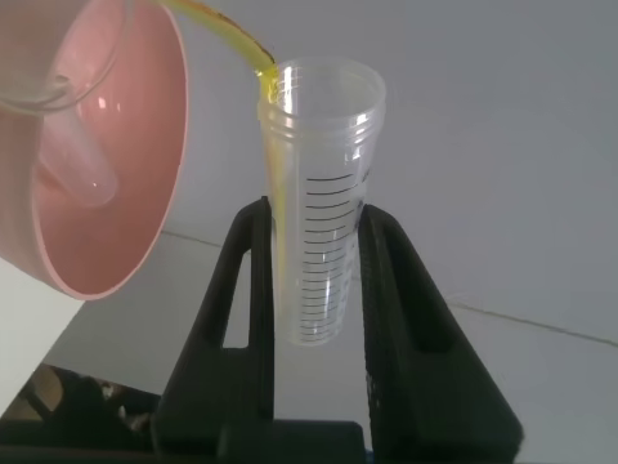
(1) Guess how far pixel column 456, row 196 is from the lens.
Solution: 35.4cm.
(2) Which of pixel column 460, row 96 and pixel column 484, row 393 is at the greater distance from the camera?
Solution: Pixel column 460, row 96.
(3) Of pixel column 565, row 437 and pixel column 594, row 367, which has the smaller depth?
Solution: Pixel column 594, row 367.
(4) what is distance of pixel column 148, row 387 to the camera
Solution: 66.9cm.
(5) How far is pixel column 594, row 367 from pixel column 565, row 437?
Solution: 15.5cm.
